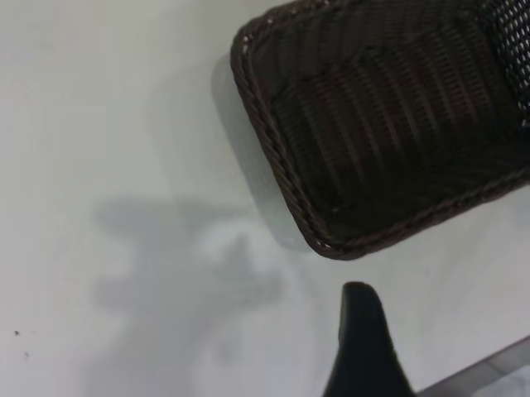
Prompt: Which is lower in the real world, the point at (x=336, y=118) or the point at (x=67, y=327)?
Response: point at (x=67, y=327)

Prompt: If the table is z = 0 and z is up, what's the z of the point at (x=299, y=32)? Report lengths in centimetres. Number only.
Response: 9.0

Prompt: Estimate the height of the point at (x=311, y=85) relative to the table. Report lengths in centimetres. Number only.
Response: 2.2

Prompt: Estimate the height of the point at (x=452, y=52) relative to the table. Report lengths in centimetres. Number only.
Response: 2.4

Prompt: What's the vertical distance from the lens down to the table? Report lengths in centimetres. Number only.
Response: 47.4

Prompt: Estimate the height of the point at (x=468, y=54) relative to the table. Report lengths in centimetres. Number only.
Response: 2.3

